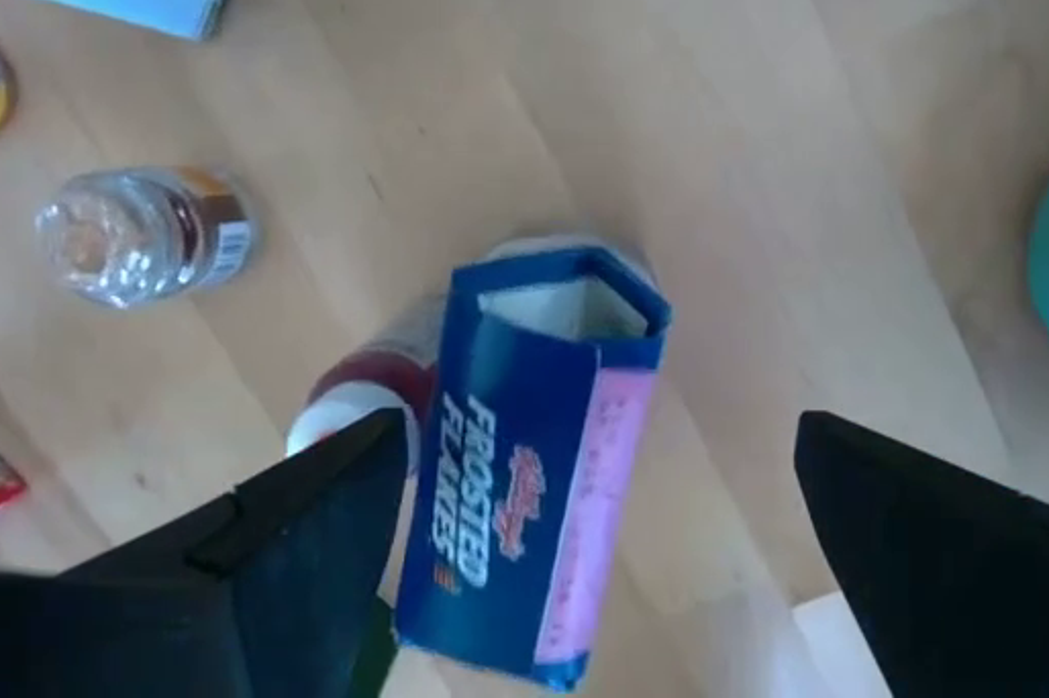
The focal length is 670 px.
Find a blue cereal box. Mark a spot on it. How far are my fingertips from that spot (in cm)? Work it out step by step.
Where the fingertips would meet: at (612, 441), depth ≈ 10.9 cm
Blue cereal box: at (556, 311), depth ≈ 10.7 cm
Forward = object depth − fingertip depth = 10.7 − 10.9 = -0.2 cm
Right of the fingertips ≈ -0.9 cm
Down from the fingertips ≈ -2.1 cm
Distance = √(forward² + right² + down²) = √((-0.2)² + (-0.9)² + (-2.1)²) = 2.3 cm
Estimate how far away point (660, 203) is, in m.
0.221
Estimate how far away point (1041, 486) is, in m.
0.233
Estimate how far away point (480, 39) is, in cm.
21.3
